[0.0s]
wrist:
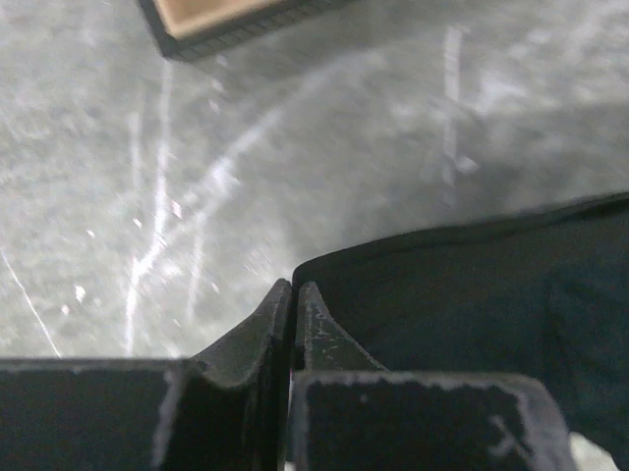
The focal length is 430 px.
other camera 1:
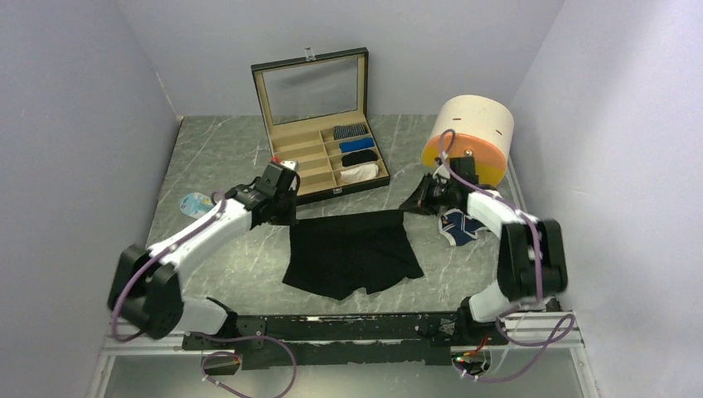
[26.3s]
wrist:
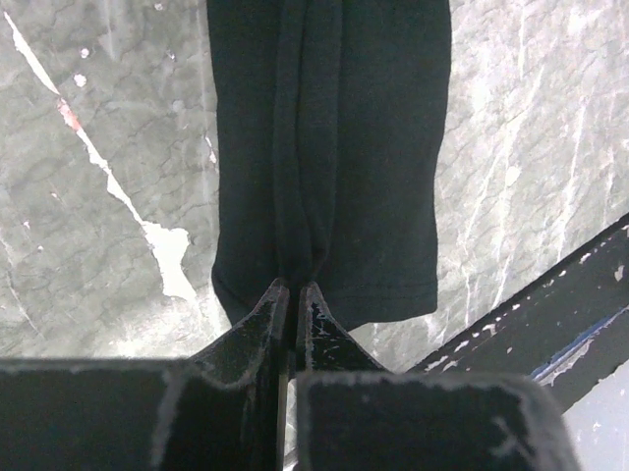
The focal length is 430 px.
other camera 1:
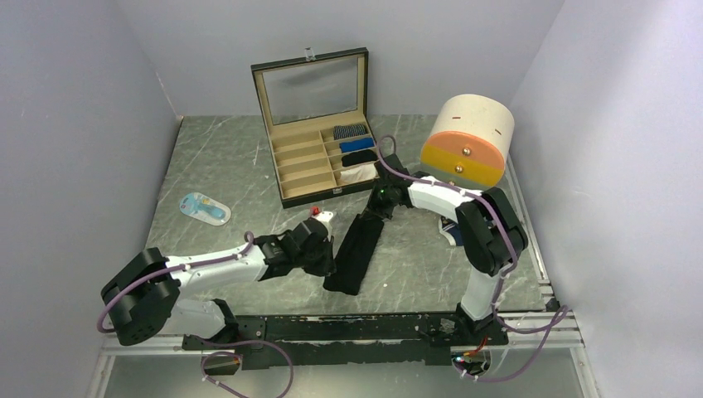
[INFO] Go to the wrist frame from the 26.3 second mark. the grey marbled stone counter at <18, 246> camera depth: 146 millimeters
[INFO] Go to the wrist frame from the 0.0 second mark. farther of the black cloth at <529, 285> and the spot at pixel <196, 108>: the black cloth at <529, 285>
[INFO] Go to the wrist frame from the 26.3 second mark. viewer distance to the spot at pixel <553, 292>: 267 millimeters
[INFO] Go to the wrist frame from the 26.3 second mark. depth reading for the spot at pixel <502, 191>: 227 millimeters
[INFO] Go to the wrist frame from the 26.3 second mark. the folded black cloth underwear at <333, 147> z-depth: 174 millimeters
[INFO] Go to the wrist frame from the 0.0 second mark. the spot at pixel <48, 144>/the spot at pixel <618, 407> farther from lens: the spot at pixel <618, 407>
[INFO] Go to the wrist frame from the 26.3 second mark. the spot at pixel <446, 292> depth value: 231 millimeters
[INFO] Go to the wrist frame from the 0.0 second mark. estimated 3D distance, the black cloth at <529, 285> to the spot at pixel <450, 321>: 47 millimeters
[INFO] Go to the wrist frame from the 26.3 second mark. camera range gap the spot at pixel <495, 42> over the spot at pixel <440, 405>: 167 millimeters
